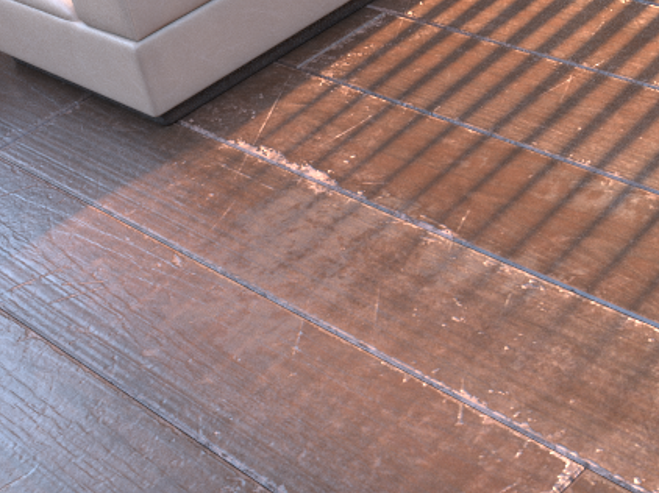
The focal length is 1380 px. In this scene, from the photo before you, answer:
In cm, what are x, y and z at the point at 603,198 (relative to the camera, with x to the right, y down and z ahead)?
(54, -9, 270)

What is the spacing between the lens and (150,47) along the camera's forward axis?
315cm

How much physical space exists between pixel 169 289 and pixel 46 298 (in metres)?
0.26

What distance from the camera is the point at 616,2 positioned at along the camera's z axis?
131 inches

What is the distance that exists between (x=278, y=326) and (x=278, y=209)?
385 millimetres

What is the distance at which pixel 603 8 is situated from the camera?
10.9 ft

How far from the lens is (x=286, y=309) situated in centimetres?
264

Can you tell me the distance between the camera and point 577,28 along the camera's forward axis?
3.27 meters

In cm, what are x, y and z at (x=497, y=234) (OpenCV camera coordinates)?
(32, -2, 268)

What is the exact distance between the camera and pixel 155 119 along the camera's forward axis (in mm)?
3306

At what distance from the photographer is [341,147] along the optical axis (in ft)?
10.0

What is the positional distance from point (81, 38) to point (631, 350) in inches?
63.0

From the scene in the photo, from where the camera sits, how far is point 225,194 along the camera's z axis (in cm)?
300

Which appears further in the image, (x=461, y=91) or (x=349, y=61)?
(x=349, y=61)

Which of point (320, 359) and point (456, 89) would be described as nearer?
point (320, 359)

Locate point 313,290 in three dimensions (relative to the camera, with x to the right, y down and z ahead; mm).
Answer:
(-30, 82, 2661)

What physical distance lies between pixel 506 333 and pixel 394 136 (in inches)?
29.2

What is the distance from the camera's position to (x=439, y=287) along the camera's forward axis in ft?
8.48

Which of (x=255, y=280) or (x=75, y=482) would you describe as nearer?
(x=75, y=482)

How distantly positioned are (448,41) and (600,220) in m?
0.87

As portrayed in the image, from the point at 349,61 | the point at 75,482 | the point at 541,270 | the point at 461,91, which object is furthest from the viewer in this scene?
the point at 349,61

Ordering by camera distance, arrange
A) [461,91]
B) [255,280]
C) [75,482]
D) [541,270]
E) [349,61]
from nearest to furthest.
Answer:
[75,482]
[541,270]
[255,280]
[461,91]
[349,61]

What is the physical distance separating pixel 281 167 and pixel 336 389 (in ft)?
2.50
